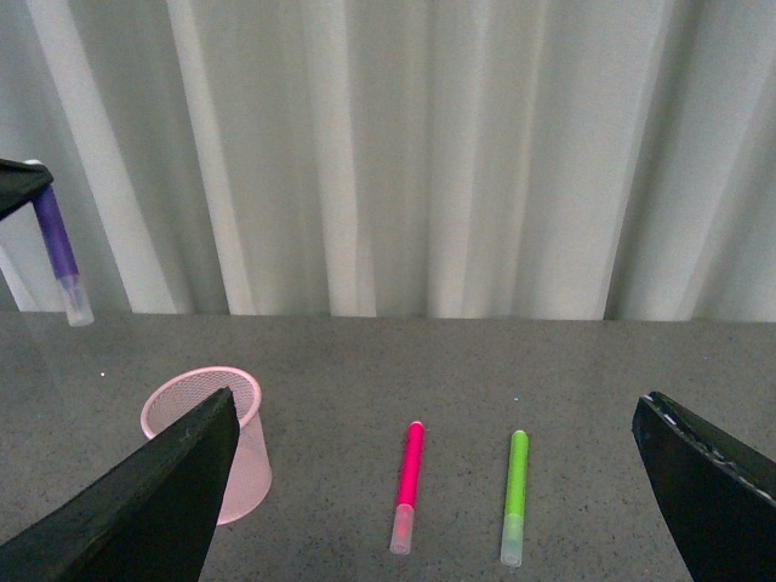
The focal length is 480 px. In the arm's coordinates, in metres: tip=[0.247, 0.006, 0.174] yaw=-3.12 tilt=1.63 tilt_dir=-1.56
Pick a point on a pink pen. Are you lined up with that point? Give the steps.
Pink pen: at (414, 451)
Where the gripper would land if it went straight down: below the picture
Gap right in the picture ≈ 0.008 m
Gap up in the picture ≈ 0.246 m
Picture right, in the arm's axes = (cos(yaw), sin(yaw)) = (cos(-3.12), sin(-3.12)) = (-1.000, -0.022)
Picture up, in the arm's axes = (-sin(yaw), cos(yaw)) = (0.022, -1.000)
Move = gap right × picture right + gap up × picture up = 0.008 × (-1.000, -0.022) + 0.246 × (0.022, -1.000) = (-0.003, -0.246) m
Target = tip + move = (0.247, 0.006) + (-0.003, -0.246) = (0.244, -0.240) m
Distance to move = √((-0.003)² + (-0.246)²) = 0.246 m
Lined up (within 0.02 m)? 0.246 ≥ 0.02, so no
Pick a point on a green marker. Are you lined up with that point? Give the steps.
Green marker: at (518, 451)
Where the gripper would land if it went straight down: below the picture
Gap right in the picture ≈ 0.102 m
Gap up in the picture ≈ 0.248 m
Picture right, in the arm's axes = (cos(yaw), sin(yaw)) = (cos(-3.12), sin(-3.12)) = (-1.000, -0.022)
Picture up, in the arm's axes = (-sin(yaw), cos(yaw)) = (0.022, -1.000)
Move = gap right × picture right + gap up × picture up = 0.102 × (-1.000, -0.022) + 0.248 × (0.022, -1.000) = (-0.097, -0.250) m
Target = tip + move = (0.247, 0.006) + (-0.097, -0.250) = (0.150, -0.244) m
Distance to move = √((-0.097)² + (-0.250)²) = 0.268 m
Lined up (within 0.02 m)? 0.268 ≥ 0.02, so no
